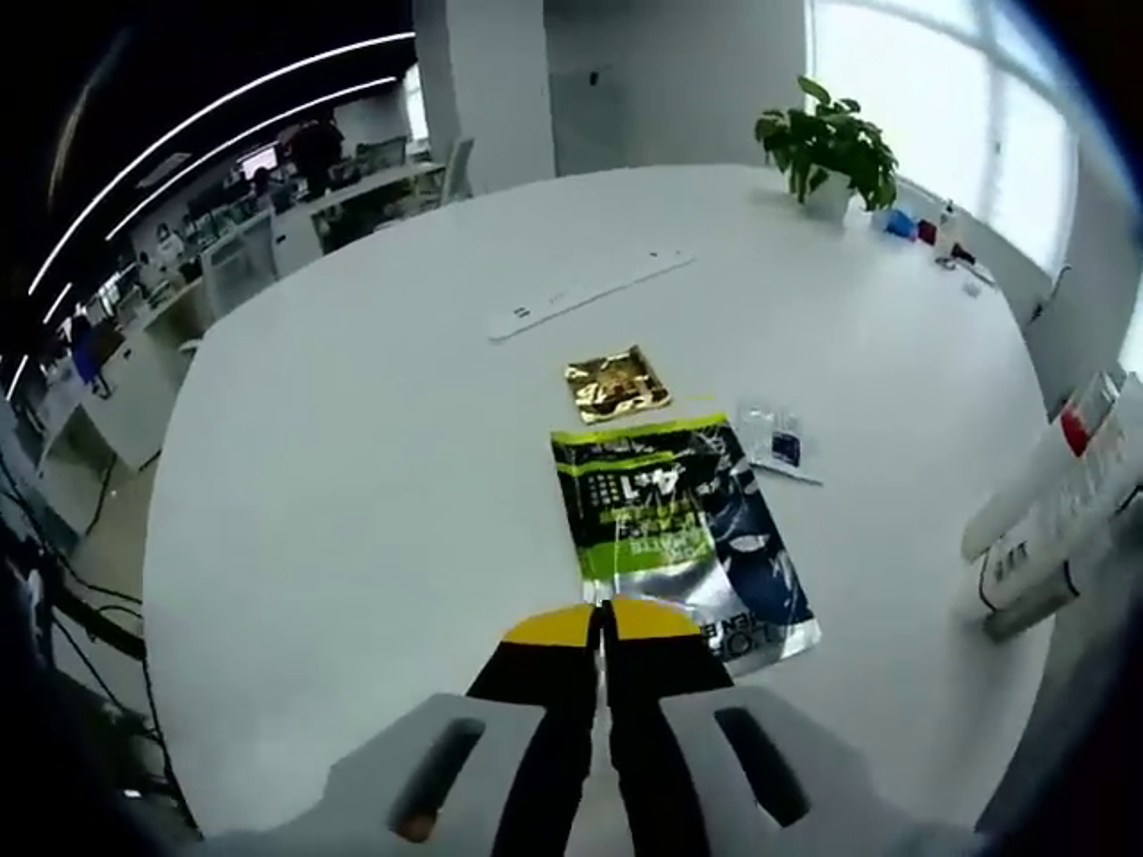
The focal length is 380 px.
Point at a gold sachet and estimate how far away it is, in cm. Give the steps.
Position in the image: (613, 384)
Edge pixels: (571, 397), (654, 375)
Apparent size = √((654 − 571)² + (397 − 375)²) = 86 px
True size ≈ 6.3 cm
Depth = focal length × true size ÷ apparent size = 380 × 6.3 ÷ 86 = 27.8 cm
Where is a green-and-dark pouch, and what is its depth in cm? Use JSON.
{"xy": [679, 541], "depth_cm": 18.8}
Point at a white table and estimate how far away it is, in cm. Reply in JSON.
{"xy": [358, 465], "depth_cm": 23.4}
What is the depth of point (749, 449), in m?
0.227
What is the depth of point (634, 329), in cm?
32.1
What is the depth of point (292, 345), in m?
0.363
